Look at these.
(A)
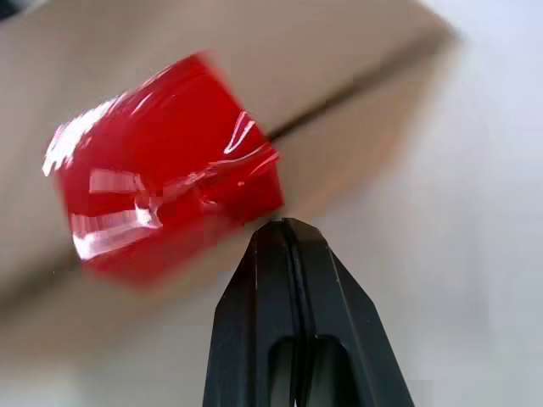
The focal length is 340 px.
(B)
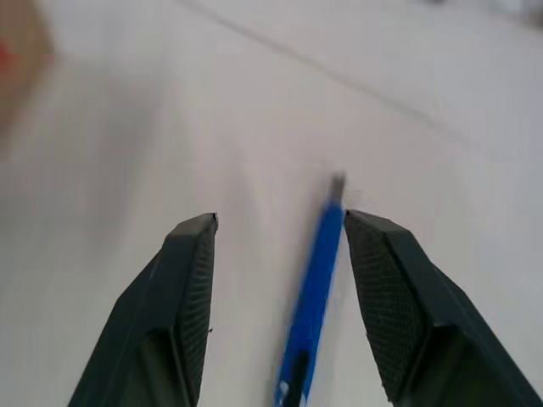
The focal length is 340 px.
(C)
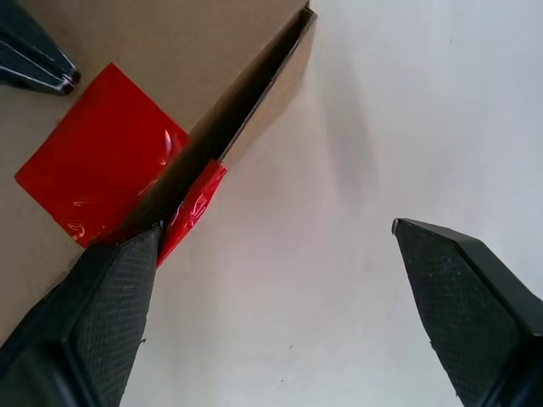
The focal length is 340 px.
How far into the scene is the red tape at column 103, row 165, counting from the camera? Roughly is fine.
9 cm
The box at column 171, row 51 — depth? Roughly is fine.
10 cm
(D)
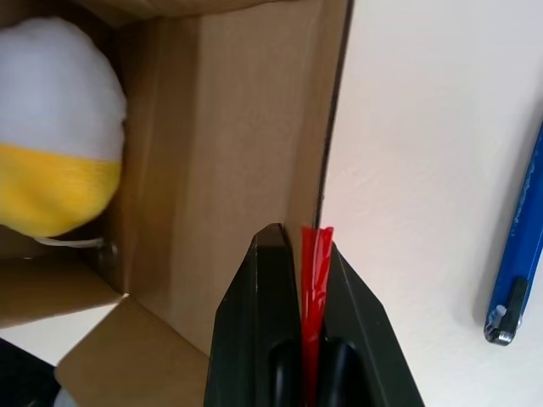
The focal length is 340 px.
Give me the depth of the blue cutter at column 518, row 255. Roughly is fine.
17 cm
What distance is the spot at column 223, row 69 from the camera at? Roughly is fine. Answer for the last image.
14 cm
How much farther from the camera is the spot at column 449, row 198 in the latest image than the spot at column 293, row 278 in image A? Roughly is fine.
11 cm
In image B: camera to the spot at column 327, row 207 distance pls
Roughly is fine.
18 cm
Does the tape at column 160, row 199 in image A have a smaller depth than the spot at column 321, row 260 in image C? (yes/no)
yes
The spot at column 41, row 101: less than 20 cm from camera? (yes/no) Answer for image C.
yes
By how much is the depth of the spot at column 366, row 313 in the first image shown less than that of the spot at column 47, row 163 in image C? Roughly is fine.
3 cm
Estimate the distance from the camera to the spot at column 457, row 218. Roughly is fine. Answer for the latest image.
18 cm
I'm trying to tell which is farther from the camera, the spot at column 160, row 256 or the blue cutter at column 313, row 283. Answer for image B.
the blue cutter at column 313, row 283
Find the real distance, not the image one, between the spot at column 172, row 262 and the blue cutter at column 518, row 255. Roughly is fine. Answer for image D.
17 cm
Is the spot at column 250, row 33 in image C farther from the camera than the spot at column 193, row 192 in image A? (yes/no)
yes
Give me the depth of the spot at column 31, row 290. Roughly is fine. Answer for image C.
9 cm
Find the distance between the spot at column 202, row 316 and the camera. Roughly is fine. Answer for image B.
8 cm
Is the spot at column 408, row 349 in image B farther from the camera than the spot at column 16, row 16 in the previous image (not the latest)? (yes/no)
no
